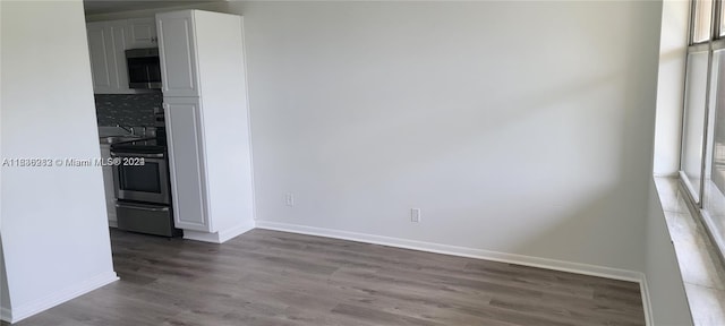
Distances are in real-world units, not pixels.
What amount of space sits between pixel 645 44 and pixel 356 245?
2.67m

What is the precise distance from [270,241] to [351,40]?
192 cm

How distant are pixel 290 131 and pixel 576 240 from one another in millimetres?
2551

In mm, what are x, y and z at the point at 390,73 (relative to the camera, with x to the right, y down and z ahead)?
(223, -724, 4238)

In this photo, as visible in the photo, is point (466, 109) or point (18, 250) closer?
point (18, 250)

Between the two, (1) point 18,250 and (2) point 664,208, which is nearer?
(2) point 664,208

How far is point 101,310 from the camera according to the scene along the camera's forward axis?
11.2ft

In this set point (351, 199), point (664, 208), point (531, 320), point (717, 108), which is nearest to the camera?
point (717, 108)

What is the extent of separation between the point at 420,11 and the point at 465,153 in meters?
1.14

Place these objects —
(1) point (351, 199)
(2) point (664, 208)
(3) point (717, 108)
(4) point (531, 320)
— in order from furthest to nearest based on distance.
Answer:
(1) point (351, 199), (4) point (531, 320), (2) point (664, 208), (3) point (717, 108)

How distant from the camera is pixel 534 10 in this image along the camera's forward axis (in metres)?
3.68

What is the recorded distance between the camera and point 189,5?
4957 mm

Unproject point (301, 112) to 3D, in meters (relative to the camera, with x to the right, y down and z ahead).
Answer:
(-0.54, -0.45, 4.70)

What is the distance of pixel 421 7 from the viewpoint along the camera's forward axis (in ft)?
13.2

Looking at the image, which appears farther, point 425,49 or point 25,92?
point 425,49

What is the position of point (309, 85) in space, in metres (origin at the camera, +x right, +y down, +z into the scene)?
(-0.46, -0.68, 4.61)

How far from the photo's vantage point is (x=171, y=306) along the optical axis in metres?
3.45

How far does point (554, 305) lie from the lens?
333cm

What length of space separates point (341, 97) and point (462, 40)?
1138mm

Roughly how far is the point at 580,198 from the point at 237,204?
9.77 feet

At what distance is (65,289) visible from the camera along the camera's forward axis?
140 inches

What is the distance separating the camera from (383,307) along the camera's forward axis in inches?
132

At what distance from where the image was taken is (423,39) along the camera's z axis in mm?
4066
